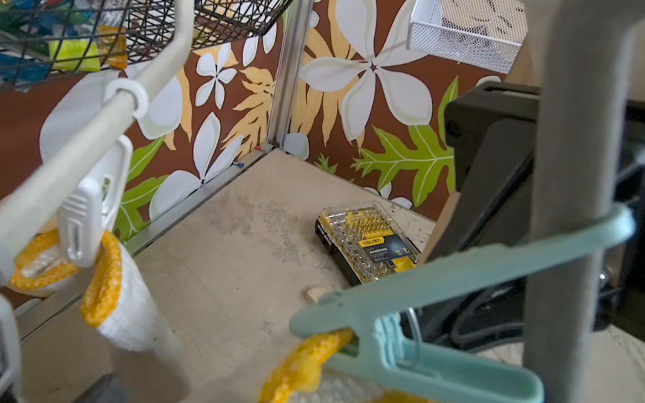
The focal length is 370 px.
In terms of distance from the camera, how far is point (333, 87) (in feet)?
2.307

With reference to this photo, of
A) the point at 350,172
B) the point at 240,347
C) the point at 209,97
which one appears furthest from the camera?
the point at 350,172

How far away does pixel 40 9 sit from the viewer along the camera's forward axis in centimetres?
16.1

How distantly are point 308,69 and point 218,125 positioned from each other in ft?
0.751

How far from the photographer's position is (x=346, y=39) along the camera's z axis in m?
0.654

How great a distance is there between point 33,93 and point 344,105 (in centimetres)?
51.0

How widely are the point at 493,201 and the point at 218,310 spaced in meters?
0.361

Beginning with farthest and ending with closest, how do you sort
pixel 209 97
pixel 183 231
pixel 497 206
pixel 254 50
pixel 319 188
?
pixel 319 188 → pixel 254 50 → pixel 209 97 → pixel 183 231 → pixel 497 206

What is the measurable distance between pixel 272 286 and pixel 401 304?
38.6 centimetres

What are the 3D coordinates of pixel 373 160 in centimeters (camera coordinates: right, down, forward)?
(10.0, -7.8, 73.8)

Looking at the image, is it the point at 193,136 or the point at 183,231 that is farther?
the point at 193,136

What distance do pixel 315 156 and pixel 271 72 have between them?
19.2cm

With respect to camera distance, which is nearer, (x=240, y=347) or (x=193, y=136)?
(x=240, y=347)

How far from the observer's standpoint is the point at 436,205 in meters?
0.729

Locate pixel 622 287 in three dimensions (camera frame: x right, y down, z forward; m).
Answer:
(0.097, 0.026, 0.124)

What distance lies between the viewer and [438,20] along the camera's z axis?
1.908ft

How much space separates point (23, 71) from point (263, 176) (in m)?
0.492

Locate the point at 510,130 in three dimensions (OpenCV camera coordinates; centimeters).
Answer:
(6.4, -2.3, 12.7)

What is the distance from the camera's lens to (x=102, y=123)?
12.0 cm

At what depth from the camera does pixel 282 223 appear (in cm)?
55.5

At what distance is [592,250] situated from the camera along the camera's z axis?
0.068 metres

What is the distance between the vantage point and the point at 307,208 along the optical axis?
0.600 metres

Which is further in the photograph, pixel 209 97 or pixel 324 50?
pixel 324 50
